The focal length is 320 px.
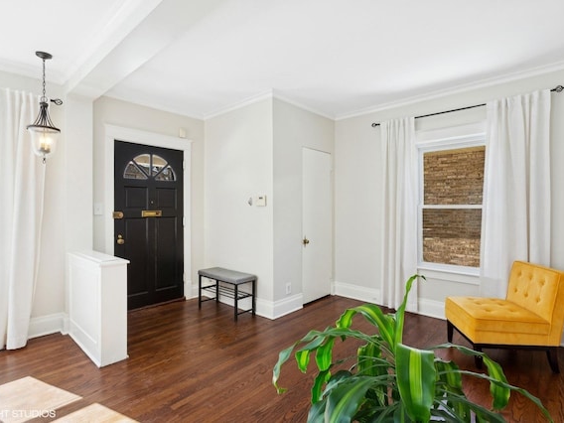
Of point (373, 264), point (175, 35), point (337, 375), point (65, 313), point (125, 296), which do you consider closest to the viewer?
point (337, 375)

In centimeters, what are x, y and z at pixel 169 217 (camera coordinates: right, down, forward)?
(-153, 9, 444)

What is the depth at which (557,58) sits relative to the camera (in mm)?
2896

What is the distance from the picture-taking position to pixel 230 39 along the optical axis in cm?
264

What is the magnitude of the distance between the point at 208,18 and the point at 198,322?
302 centimetres

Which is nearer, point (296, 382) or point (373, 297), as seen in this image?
point (296, 382)

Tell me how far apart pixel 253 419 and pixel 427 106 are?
12.3 feet

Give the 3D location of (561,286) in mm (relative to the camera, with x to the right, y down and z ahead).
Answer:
(2203, 590, 2470)

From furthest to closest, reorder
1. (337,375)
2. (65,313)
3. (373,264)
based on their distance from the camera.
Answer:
(373,264)
(65,313)
(337,375)

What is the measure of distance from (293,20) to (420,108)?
2276 mm

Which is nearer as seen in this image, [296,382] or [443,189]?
[296,382]

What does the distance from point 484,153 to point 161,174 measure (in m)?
4.01

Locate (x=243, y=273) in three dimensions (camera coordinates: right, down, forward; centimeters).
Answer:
(-49, 80, 416)

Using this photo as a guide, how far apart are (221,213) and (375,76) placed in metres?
2.63

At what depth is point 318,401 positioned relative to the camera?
3.12 ft

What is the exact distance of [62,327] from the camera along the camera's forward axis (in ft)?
11.4

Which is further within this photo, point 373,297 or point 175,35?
point 373,297

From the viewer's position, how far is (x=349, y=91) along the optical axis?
381 cm

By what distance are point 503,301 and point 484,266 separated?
45cm

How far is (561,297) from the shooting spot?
2468mm

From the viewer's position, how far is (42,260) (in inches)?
133

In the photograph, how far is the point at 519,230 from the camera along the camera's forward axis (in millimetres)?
3113

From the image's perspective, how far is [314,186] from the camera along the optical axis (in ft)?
14.6
